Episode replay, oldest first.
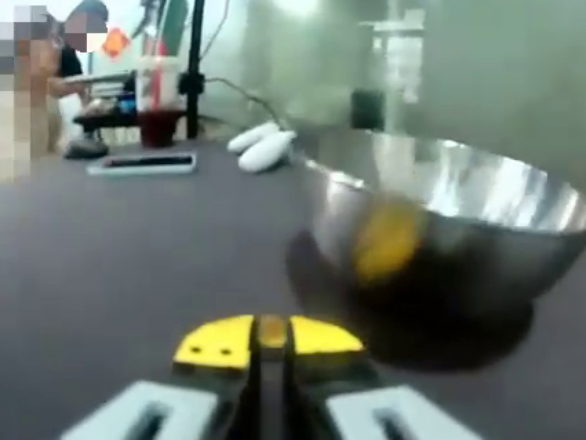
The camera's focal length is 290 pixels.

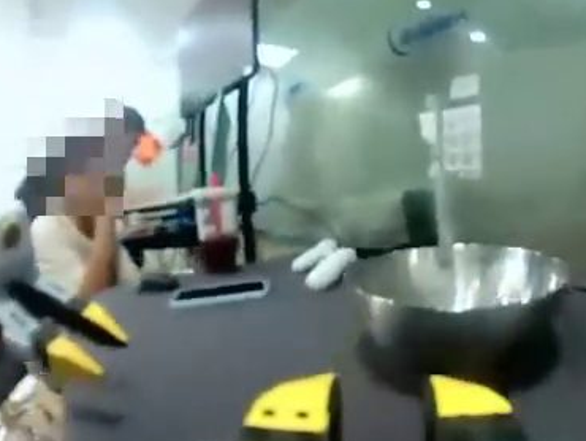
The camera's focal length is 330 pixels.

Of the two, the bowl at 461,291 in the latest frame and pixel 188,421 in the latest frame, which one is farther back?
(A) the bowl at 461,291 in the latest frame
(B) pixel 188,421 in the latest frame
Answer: A
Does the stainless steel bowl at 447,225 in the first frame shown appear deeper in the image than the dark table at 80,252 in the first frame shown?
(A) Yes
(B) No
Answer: B
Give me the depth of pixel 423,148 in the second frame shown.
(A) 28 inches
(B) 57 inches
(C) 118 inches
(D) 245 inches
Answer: A
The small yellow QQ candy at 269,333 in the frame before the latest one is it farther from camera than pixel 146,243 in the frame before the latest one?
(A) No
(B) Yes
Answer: A
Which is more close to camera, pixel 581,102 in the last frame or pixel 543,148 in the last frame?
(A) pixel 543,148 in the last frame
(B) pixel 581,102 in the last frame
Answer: B
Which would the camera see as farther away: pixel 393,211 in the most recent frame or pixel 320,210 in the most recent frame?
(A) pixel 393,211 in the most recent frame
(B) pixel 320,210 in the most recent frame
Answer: B
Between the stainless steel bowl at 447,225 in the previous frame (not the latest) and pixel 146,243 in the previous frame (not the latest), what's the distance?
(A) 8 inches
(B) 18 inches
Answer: A
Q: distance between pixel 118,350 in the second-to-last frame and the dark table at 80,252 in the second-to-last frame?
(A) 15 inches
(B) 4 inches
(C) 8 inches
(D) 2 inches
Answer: B
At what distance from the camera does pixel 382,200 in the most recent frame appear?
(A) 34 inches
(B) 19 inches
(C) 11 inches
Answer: A
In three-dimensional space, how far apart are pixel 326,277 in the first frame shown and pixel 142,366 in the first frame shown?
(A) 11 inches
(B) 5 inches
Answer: B
